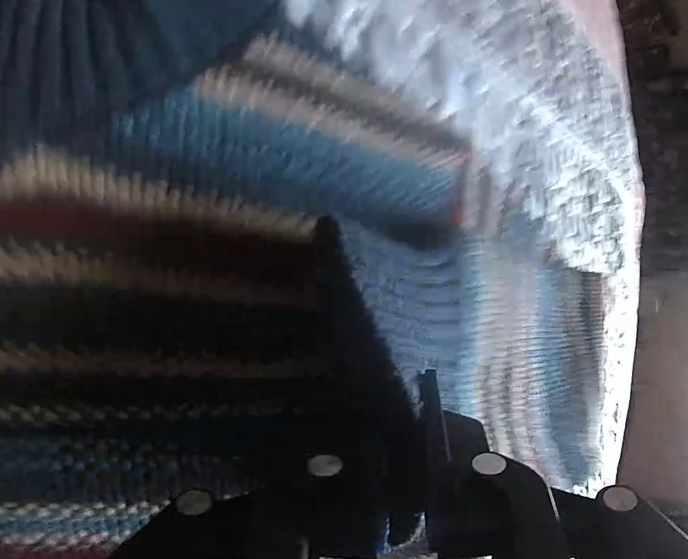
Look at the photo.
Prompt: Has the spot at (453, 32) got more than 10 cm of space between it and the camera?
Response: yes

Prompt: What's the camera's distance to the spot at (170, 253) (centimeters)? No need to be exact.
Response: about 11 cm

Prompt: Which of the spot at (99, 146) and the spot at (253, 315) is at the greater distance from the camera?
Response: the spot at (253, 315)

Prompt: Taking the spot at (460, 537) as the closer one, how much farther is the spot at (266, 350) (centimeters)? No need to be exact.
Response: about 7 cm

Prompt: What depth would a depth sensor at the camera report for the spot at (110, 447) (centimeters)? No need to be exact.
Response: about 10 cm

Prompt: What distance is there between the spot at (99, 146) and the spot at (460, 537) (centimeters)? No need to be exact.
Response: about 12 cm

